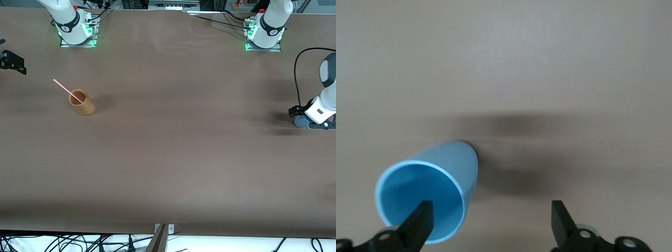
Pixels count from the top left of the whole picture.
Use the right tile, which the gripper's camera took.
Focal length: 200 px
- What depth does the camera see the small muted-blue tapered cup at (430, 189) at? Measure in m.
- 0.237 m
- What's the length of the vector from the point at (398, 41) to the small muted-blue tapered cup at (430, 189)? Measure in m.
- 0.177 m
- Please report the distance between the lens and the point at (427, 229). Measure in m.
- 0.140 m
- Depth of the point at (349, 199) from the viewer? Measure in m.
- 0.295 m
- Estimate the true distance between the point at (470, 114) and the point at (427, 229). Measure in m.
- 0.142 m
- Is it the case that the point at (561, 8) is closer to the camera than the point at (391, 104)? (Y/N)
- Y
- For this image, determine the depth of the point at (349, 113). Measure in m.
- 0.263 m
